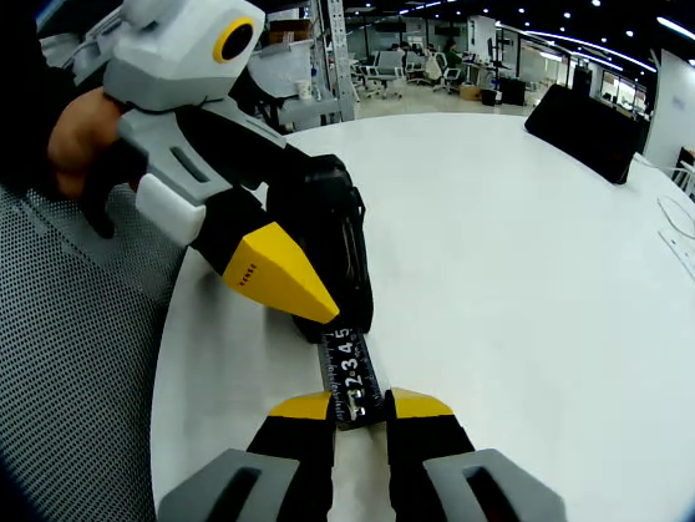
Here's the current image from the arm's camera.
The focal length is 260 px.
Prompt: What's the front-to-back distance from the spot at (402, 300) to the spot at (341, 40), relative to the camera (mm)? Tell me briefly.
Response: 510 millimetres, approximately.

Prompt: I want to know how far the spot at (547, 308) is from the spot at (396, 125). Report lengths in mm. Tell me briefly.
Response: 387 millimetres or so.

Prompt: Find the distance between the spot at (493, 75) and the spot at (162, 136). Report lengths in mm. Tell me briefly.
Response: About 5398 millimetres.

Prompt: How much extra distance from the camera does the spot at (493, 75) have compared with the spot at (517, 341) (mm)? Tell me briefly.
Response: by 3231 millimetres

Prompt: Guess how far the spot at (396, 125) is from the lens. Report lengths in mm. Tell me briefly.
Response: I'd estimate 414 millimetres.

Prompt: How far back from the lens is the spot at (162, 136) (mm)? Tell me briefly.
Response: 90 millimetres, roughly.

